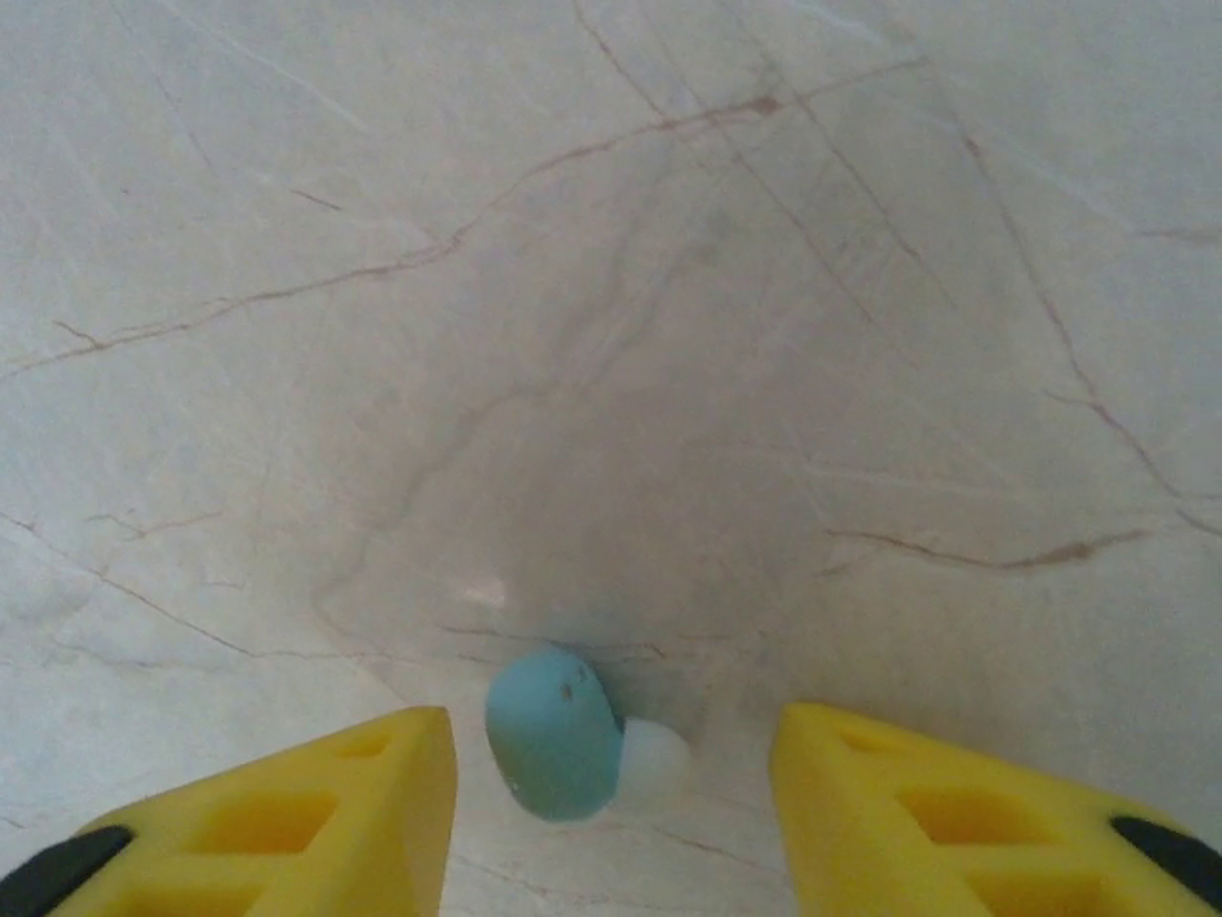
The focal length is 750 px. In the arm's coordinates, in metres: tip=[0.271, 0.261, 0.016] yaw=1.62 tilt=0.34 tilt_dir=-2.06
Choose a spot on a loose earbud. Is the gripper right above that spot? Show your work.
Loose earbud: pixel (655, 761)
Going straight down, the gripper lands at: (614, 744)
Error right in the image ≈ 0.005 m
Error up in the image ≈ -0.003 m
Image right, in the arm's axes = (cos(yaw), sin(yaw)) = (cos(1.62), sin(1.62)) = (-0.049, 0.999)
Image up, in the arm's axes = (-sin(yaw), cos(yaw)) = (-0.999, -0.049)
Move = error right · image right + error up · image up = 0.005 · (-0.049, 0.999) + (-0.003) · (-0.999, -0.049) = (0.003, 0.005) m
Goal = tip + move = (0.271, 0.261) + (0.003, 0.005) = (0.274, 0.266) m
Length of the move = √(0.003² + 0.005²) = 0.006 m
Lined up (within 0.02 m)? 0.006 < 0.02, so yes
